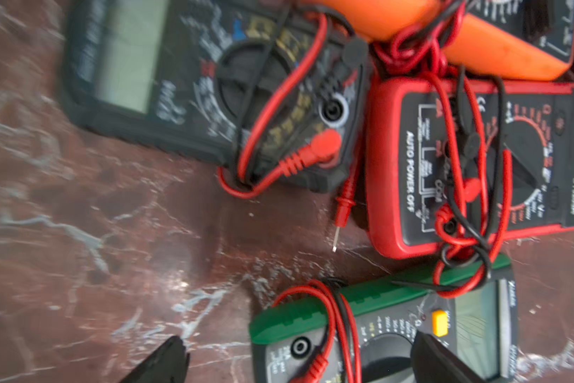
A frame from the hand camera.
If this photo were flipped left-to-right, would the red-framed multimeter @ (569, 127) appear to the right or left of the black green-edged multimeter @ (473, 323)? left
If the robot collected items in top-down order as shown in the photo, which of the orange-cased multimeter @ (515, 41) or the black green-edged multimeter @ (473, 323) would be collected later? the black green-edged multimeter
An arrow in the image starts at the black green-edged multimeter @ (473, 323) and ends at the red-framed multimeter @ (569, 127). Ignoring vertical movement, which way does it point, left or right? right
